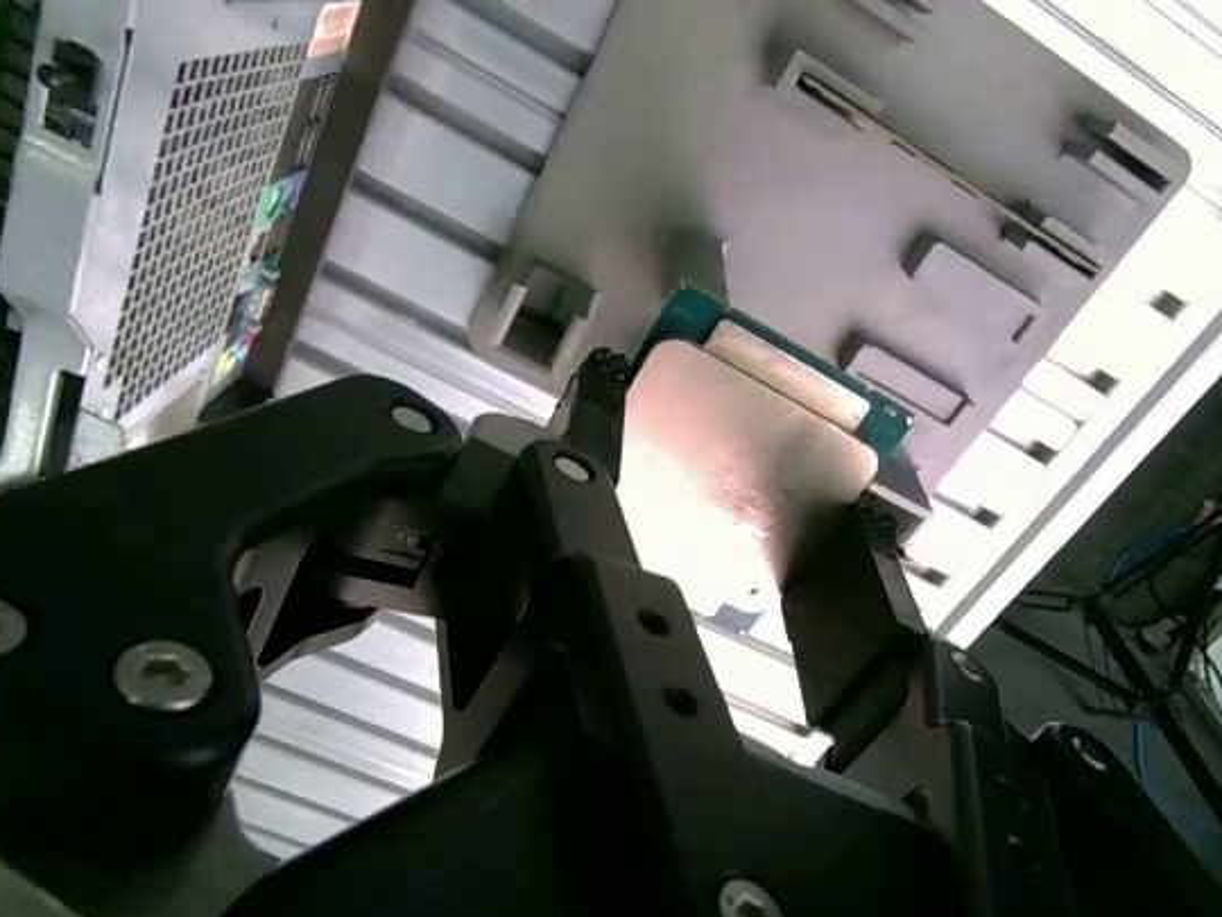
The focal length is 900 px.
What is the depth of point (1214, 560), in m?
1.19
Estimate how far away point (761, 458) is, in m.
0.14
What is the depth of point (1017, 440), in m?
0.41
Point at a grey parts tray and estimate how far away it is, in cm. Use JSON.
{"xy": [883, 175], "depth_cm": 34.3}
